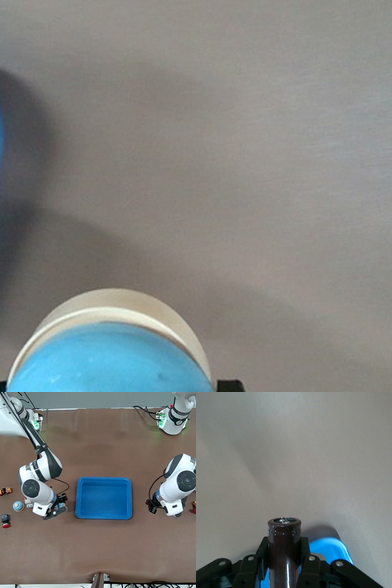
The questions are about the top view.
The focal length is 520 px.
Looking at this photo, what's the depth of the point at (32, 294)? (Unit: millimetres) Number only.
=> 231
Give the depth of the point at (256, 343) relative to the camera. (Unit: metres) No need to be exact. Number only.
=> 0.23
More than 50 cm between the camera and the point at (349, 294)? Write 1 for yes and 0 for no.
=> 0
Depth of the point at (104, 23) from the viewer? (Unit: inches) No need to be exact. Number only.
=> 8
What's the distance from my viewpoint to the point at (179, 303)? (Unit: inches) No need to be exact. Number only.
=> 9
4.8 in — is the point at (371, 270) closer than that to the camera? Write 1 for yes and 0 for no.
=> 0
